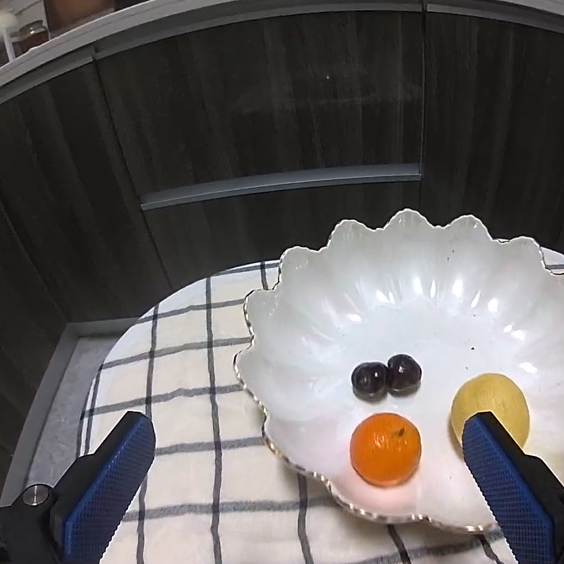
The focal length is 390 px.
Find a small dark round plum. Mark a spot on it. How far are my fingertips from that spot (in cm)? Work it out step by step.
Where the fingertips would meet: at (308, 407), depth ≈ 13.1 cm
Small dark round plum: at (405, 371), depth ≈ 28.0 cm
Ahead = object depth − fingertip depth = 28.0 − 13.1 = 14.9 cm
Right of the fingertips ≈ 7.2 cm
Down from the fingertips ≈ 1.4 cm
Straight-line distance = √(ahead² + right² + down²) = √(14.9² + 7.2² + 1.4²) = 16.6 cm
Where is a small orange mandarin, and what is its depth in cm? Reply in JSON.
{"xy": [383, 442], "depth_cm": 22.3}
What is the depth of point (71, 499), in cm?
6.3
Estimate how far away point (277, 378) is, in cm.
27.8
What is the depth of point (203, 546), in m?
0.221
